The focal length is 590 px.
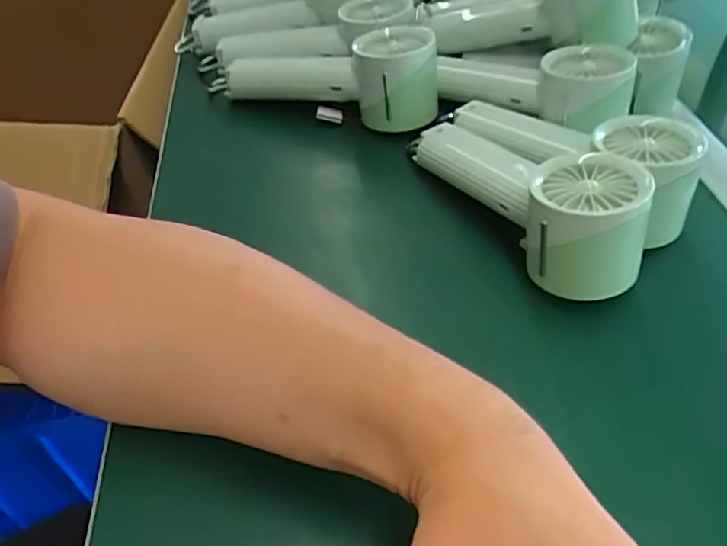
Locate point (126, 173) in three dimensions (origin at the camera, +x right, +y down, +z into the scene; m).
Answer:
(-0.216, -0.090, 0.532)

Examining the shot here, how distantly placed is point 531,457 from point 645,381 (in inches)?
8.42

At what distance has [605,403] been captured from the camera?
0.38 m

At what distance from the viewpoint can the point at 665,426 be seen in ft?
1.22

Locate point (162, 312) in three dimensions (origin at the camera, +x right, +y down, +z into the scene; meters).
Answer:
(-0.086, 0.017, 0.252)

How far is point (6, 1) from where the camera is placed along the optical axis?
1.12 m

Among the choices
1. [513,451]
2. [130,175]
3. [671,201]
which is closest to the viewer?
[513,451]

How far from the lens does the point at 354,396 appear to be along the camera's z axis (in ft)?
0.70

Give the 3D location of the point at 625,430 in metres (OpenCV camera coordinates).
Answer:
(0.168, 0.101, 0.377)

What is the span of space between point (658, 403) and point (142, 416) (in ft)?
1.00

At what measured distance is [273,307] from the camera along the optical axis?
9.40 inches

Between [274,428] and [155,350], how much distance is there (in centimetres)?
6.0

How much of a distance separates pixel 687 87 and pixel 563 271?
34.85 inches

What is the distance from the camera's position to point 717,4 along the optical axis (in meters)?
0.90

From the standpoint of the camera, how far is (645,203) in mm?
295

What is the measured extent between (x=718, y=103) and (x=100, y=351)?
1.10 meters

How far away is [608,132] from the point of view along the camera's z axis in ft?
1.20

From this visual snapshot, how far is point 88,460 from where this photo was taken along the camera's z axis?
812mm

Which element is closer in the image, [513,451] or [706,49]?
[513,451]

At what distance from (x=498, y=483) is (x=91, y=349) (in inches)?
7.02

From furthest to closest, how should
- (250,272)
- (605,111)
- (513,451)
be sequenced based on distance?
1. (605,111)
2. (250,272)
3. (513,451)

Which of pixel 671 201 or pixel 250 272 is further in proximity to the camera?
pixel 671 201

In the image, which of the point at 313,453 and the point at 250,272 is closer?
the point at 313,453
